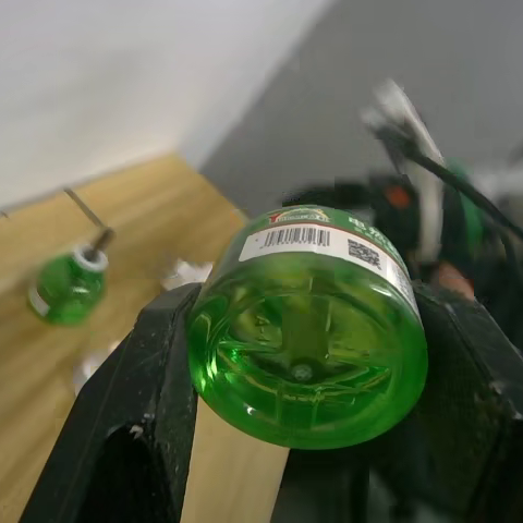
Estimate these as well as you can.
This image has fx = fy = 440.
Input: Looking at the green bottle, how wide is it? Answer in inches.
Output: 1.6 inches
